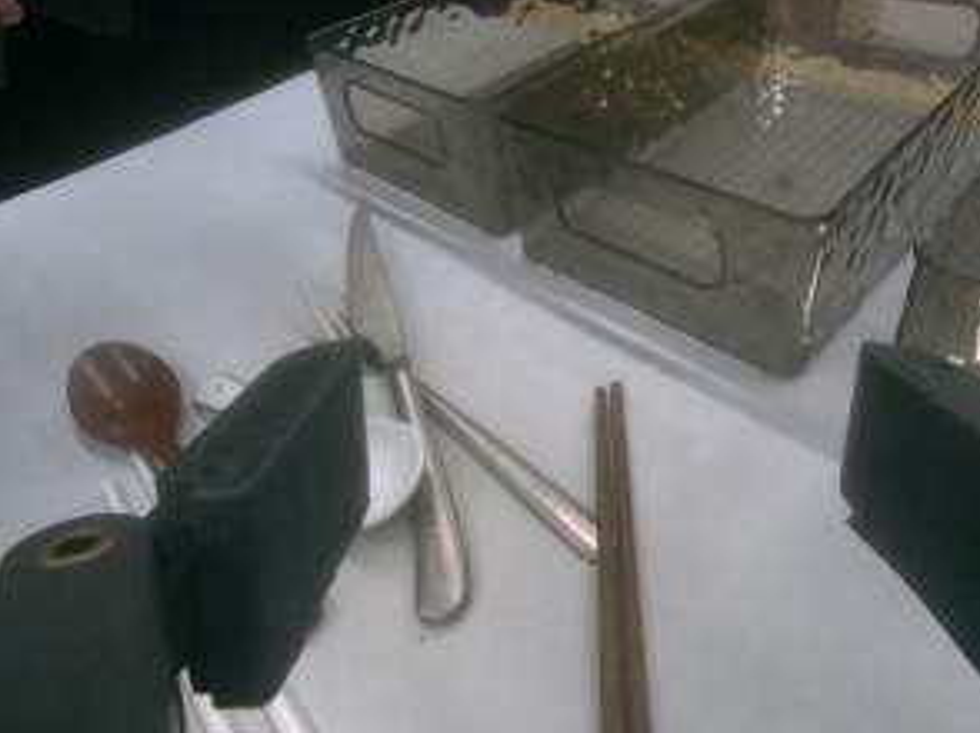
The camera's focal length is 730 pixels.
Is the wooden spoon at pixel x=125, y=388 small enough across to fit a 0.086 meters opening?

yes

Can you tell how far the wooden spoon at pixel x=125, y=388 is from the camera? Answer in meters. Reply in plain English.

The distance from the camera to the wooden spoon at pixel x=125, y=388 is 0.289 meters.

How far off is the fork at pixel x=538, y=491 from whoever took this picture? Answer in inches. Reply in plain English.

From the viewpoint of this photo, the fork at pixel x=538, y=491 is 10.2 inches away.

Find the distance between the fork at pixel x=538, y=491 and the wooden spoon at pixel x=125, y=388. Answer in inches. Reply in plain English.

As the crow flies, the fork at pixel x=538, y=491 to the wooden spoon at pixel x=125, y=388 is 6.8 inches.

